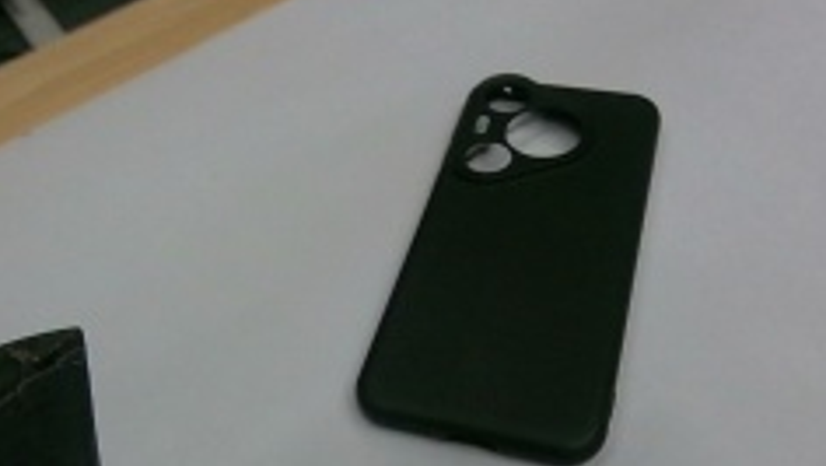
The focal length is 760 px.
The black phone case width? Side to side, the width of the black phone case is about 8 cm.
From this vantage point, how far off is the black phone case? The z-distance from the camera to the black phone case is 26 cm.
